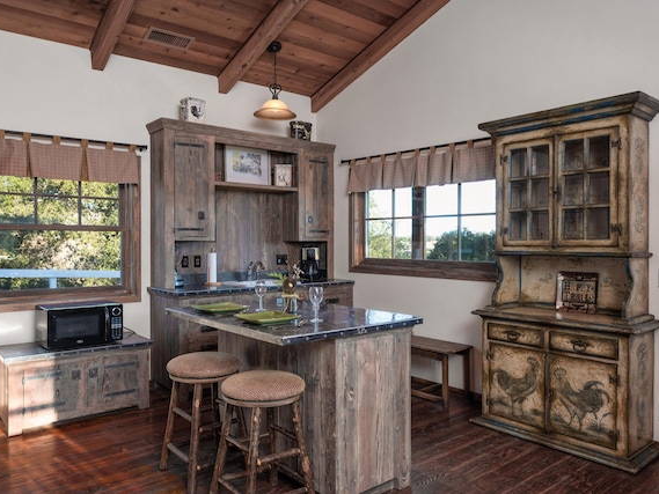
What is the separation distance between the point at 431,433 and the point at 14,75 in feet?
13.5

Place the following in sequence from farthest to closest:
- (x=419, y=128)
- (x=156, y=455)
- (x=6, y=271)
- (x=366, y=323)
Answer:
(x=419, y=128), (x=6, y=271), (x=156, y=455), (x=366, y=323)

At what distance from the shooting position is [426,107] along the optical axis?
4.77m

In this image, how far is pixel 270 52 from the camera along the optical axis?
16.2 feet

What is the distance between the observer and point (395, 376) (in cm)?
277

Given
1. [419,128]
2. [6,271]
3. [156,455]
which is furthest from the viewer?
[419,128]

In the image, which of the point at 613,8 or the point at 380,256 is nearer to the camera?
the point at 613,8

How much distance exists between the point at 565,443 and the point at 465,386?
116 cm

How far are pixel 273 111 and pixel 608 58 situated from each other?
252cm

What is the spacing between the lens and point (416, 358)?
4.85 metres

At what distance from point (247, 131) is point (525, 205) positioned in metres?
2.76

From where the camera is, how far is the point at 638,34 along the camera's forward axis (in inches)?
136

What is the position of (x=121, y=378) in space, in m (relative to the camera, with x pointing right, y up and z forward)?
(-1.59, -1.01, 3.95)

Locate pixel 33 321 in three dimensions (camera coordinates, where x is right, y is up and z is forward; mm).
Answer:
(-2341, -585, 4064)

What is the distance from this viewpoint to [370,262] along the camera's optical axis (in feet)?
17.9

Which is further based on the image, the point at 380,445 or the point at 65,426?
the point at 65,426

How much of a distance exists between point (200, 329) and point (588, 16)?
3810 mm

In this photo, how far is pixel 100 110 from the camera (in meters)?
4.40

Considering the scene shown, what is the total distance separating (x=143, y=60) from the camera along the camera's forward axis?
4641 mm

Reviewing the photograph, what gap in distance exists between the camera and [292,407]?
2.50m

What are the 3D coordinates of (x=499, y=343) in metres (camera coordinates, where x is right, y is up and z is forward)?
(1.19, -0.67, 3.67)

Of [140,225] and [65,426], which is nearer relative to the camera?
[65,426]

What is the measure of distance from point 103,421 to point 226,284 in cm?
161
